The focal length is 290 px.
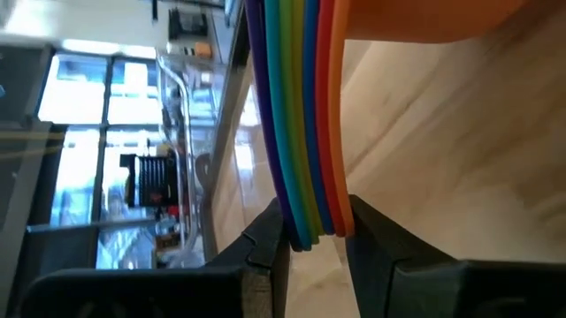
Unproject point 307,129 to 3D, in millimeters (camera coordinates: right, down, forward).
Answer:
(5, -8, 73)

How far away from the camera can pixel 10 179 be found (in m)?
2.910

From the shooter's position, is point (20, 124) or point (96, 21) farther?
point (96, 21)

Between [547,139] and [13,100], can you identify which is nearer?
[547,139]

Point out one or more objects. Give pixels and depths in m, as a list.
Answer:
- orange cup (424,18): 0.083 m
- stacked handles (305,212): 0.080 m

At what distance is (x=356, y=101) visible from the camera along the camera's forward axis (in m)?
0.155

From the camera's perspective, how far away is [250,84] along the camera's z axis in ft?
1.051

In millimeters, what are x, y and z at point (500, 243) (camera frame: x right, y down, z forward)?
(69, 27, 92)

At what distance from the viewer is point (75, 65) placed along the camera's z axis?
3541 mm

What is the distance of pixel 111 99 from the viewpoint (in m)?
3.533

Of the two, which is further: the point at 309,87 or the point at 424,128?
the point at 424,128

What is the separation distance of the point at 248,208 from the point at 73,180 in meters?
3.681

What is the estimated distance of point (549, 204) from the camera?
3.17 inches

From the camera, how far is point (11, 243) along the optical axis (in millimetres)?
2744

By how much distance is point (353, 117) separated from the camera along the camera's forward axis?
6.20 inches

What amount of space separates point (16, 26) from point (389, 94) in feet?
15.211

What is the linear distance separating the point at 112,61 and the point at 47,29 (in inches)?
27.21

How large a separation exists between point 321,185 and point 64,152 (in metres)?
4.053
